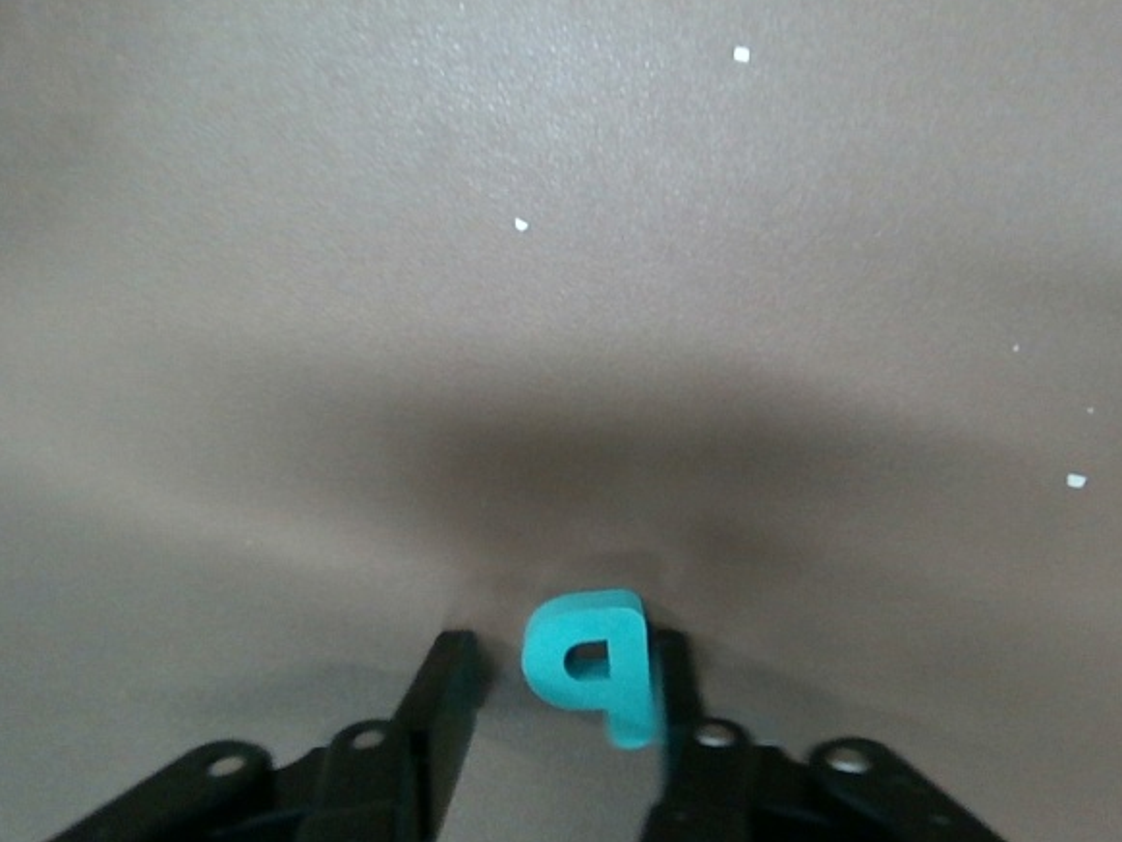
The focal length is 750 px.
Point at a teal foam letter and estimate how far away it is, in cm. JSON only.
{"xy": [613, 684], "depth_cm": 14.8}
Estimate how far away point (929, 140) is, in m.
0.138
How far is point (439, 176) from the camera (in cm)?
13.7
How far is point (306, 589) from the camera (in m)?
0.150
